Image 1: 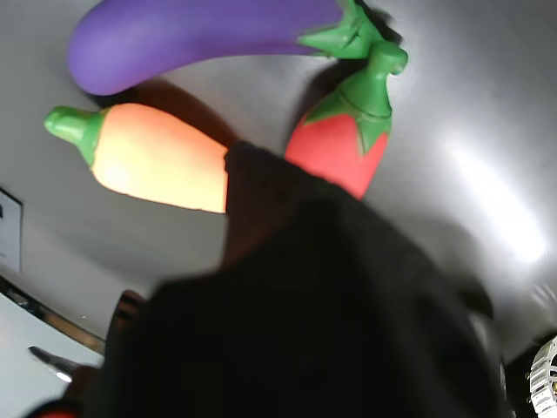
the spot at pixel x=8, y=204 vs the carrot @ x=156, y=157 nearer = carrot @ x=156, y=157
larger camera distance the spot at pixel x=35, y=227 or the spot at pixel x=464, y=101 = spot at pixel x=35, y=227
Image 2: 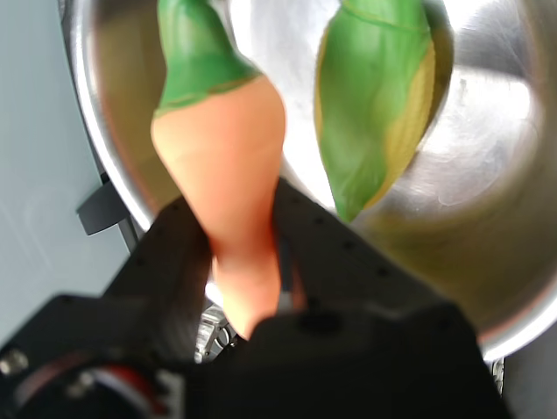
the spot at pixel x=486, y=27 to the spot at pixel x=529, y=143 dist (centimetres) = 6
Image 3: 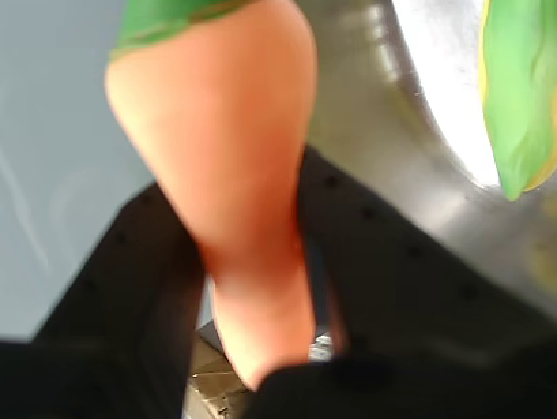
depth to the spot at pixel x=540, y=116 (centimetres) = 21
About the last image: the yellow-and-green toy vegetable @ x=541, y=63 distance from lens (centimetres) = 20
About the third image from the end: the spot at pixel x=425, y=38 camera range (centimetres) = 14
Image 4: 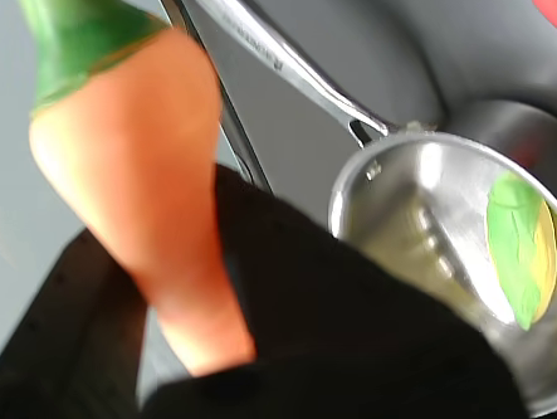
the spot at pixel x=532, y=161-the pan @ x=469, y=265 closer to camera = spot at pixel x=532, y=161
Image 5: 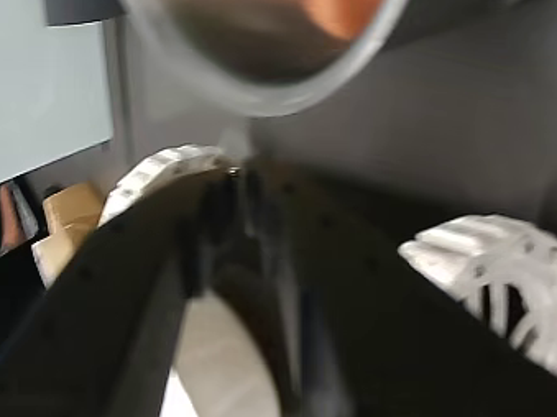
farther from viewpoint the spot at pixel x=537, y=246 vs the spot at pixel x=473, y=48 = spot at pixel x=473, y=48
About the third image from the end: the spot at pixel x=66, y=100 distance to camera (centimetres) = 44
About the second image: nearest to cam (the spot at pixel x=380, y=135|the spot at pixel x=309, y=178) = spot at pixel x=380, y=135
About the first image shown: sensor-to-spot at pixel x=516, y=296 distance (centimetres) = 26
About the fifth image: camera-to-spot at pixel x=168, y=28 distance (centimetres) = 27
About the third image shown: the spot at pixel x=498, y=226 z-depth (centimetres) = 28
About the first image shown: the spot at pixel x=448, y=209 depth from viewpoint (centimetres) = 20
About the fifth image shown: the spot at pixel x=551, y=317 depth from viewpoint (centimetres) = 26
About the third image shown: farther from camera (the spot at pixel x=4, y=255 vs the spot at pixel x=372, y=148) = spot at pixel x=4, y=255
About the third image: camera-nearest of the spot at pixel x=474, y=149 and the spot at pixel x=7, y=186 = spot at pixel x=474, y=149
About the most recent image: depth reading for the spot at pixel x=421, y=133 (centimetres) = 32
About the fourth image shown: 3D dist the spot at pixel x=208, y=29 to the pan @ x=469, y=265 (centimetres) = 35
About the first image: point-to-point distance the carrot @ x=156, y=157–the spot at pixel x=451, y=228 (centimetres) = 18
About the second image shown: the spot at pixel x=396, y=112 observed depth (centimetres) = 14
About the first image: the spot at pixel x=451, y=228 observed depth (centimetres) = 21
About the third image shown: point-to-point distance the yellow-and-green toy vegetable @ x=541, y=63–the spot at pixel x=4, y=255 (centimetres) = 41
